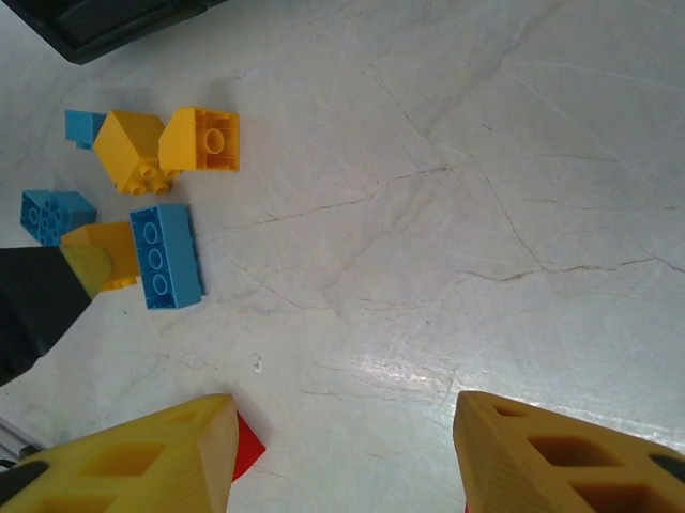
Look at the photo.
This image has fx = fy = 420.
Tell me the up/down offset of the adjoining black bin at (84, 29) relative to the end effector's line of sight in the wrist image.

About 8.5 cm up.

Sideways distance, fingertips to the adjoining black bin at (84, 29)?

Something like 15.1 cm to the left.

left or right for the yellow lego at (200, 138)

Left!

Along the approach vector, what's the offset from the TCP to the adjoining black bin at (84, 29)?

21.0 cm along the approach axis.

